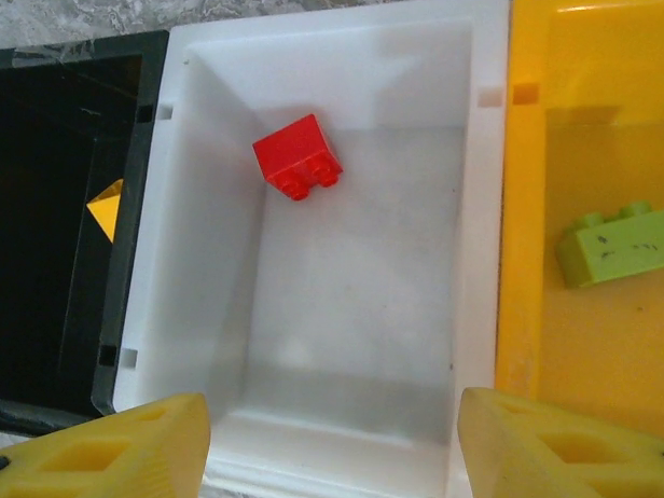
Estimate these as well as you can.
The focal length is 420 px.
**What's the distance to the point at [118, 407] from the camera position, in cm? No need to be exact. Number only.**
14

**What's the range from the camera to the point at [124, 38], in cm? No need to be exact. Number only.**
17

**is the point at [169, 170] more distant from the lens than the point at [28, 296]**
no

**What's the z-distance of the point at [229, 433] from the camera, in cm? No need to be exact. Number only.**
18

